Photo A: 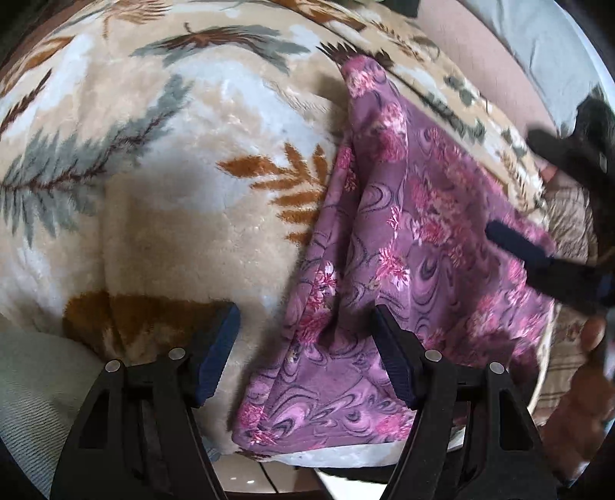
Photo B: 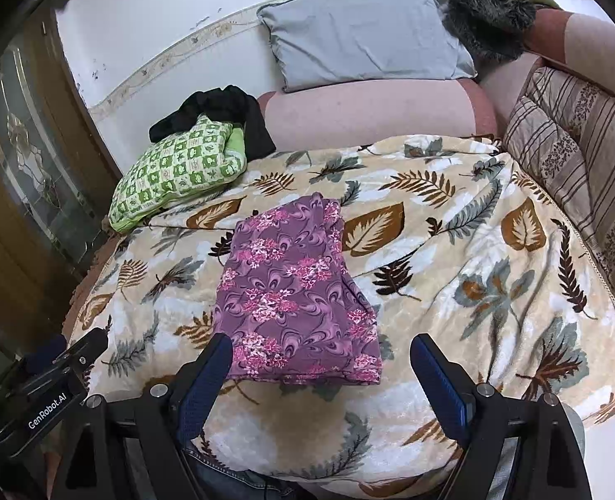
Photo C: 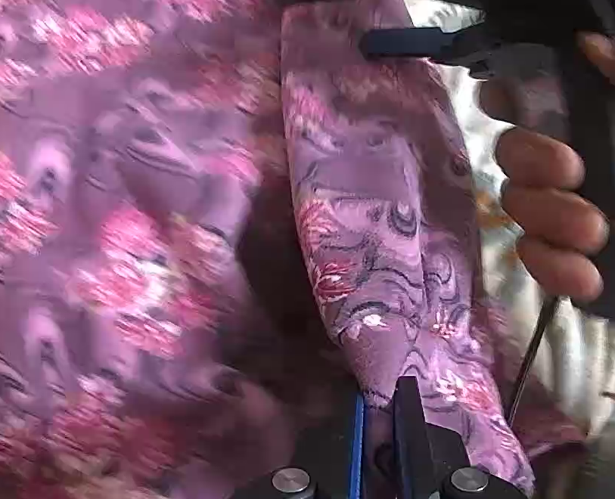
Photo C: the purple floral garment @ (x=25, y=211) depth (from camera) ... 15.1 centimeters
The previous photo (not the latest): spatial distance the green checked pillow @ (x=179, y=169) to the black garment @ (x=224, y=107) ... 25.1 centimeters
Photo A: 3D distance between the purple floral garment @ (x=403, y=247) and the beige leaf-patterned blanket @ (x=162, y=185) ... 13.7 centimeters
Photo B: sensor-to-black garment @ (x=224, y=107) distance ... 69.3 centimeters
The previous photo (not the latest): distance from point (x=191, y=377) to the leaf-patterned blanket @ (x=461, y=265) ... 39.0 centimeters
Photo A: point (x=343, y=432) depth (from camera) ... 12.3 centimeters
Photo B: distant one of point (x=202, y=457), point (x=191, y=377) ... point (x=202, y=457)
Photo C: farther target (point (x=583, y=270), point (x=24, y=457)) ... point (x=583, y=270)
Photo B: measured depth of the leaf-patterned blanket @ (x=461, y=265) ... 34.7 centimeters
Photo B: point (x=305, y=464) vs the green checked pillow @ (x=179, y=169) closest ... point (x=305, y=464)
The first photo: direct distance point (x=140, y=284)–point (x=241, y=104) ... 11.5 centimeters
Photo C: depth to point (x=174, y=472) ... 14.6 centimeters
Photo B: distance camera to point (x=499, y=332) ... 24.9 centimeters
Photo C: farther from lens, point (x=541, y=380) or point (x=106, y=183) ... point (x=541, y=380)
